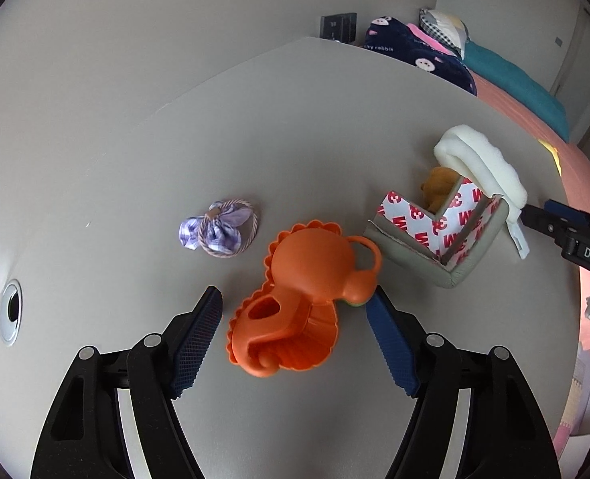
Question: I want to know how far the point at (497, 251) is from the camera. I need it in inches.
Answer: 5

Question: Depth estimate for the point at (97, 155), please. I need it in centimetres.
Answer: 18

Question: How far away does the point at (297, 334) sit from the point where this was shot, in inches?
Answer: 4

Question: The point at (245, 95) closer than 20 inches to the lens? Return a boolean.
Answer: true

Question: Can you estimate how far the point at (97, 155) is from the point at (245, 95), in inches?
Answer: 7

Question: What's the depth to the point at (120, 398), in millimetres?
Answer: 91

